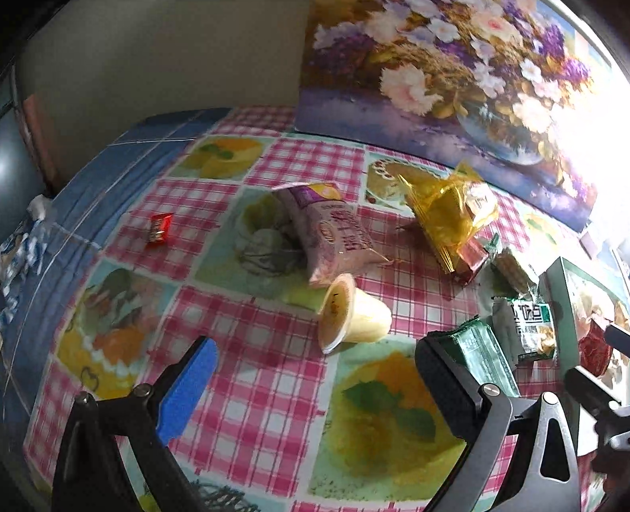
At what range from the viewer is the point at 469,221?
0.499ft

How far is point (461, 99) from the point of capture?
24.8 cm

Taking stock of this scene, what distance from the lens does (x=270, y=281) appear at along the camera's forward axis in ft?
0.605

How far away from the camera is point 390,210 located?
24.0 cm

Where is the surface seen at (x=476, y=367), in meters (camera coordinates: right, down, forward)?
(0.105, 0.070, 0.121)

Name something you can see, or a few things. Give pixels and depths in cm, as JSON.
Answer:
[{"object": "purple packet", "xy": [336, 235], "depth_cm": 17.0}, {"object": "checked tabletop", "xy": [260, 394], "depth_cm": 13.3}, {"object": "green packet", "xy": [479, 354], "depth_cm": 12.7}, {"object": "pudding cup", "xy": [352, 315], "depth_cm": 12.9}]

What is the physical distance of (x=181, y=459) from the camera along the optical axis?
0.098 m

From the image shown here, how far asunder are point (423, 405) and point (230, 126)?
44.7cm

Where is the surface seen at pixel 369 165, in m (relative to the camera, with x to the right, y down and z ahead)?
(0.069, -0.115, 0.290)

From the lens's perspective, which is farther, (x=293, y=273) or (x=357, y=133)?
(x=357, y=133)

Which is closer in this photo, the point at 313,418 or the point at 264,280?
the point at 313,418

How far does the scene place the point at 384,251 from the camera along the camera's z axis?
20.8 centimetres

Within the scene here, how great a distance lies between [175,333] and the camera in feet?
0.499

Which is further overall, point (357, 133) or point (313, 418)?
point (357, 133)

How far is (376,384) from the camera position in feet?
0.462

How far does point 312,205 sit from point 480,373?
0.557 feet

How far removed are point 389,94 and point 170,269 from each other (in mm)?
339

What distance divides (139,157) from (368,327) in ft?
1.396
